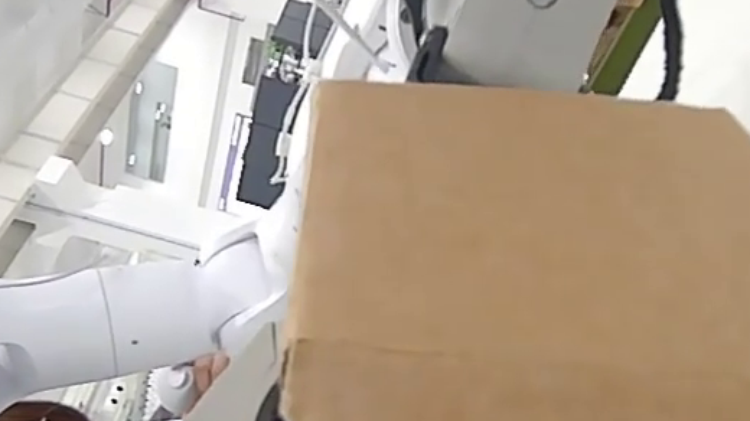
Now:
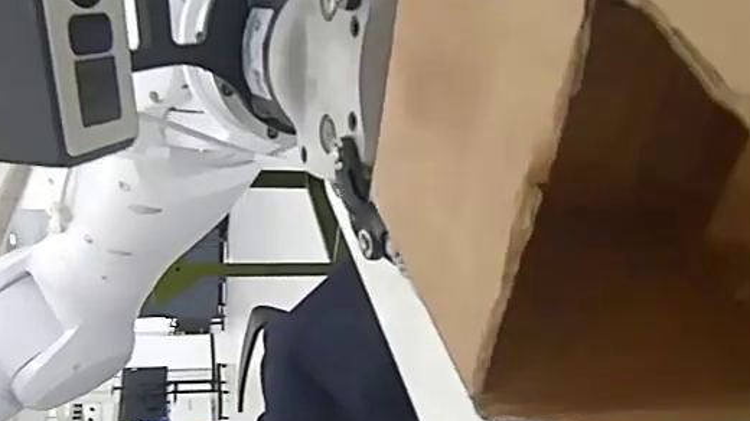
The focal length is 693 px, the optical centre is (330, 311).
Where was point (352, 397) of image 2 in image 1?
hidden
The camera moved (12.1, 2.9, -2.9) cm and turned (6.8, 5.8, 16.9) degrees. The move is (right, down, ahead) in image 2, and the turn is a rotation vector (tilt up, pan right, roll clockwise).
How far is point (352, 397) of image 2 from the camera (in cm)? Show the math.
Match in image 1: hidden, so can't triangulate
Depth ~ 71.5 cm
